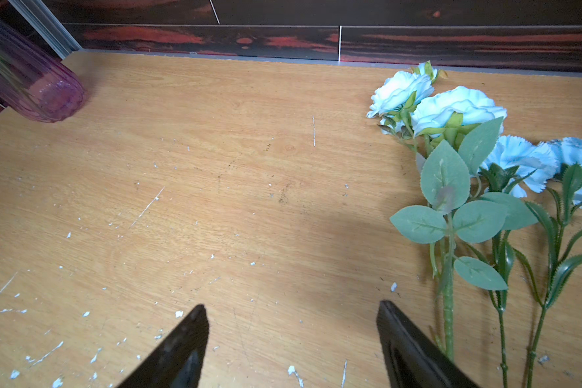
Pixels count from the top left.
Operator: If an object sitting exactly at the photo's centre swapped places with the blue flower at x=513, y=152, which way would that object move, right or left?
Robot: Right
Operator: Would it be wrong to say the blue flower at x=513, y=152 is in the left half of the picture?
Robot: Yes
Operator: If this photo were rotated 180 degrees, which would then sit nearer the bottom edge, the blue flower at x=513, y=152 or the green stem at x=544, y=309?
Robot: The blue flower
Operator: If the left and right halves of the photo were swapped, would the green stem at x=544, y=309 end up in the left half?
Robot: Yes
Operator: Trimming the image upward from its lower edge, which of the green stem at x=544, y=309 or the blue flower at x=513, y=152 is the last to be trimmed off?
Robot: The blue flower
